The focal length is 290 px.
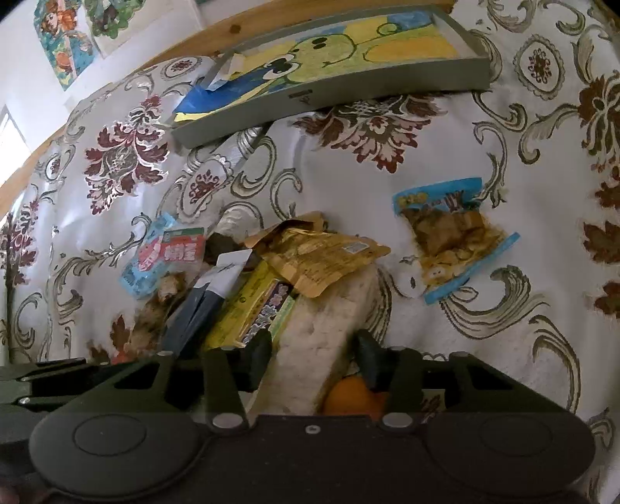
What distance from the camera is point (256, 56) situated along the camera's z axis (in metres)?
0.386

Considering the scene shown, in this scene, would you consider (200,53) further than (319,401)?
Yes

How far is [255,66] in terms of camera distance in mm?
375

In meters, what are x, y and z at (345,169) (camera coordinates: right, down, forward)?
(0.026, -0.080, 0.228)

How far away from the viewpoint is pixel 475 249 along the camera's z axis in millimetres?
166

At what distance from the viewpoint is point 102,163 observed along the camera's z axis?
0.316 meters

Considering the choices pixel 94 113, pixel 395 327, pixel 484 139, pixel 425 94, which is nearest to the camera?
pixel 395 327

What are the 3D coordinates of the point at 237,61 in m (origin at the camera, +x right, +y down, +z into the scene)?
(-0.128, -0.350, 0.389)

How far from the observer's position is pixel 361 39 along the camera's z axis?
31.6 centimetres

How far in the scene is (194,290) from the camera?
19.2 centimetres

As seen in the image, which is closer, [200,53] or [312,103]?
[312,103]

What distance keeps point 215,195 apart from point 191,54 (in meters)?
0.388

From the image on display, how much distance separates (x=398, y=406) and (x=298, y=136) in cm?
24.7

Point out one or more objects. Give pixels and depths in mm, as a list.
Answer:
- grey tray (332, 97): 237 mm
- orange (351, 395): 122 mm
- pale rice cracker pack (326, 341): 142 mm
- floral cloth (387, 186): 215 mm
- gold foil pouch (321, 260): 175 mm

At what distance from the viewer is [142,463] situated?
37 mm

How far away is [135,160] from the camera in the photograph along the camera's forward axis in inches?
12.67

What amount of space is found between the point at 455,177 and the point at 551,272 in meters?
0.103

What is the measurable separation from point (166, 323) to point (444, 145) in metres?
0.262
